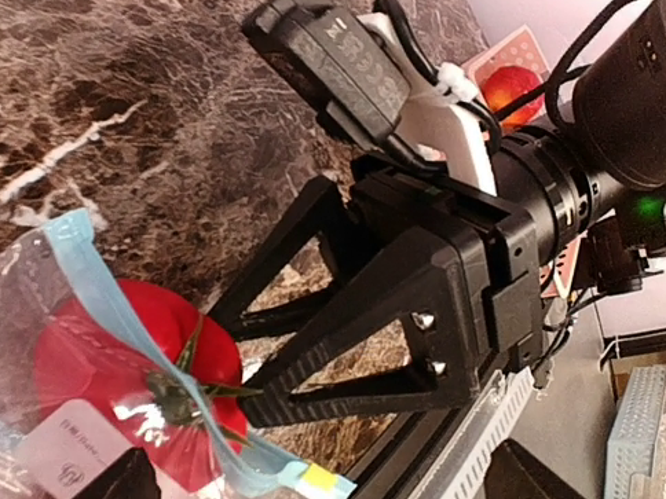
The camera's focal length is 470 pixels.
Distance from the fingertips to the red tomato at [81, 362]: 0.084 meters.
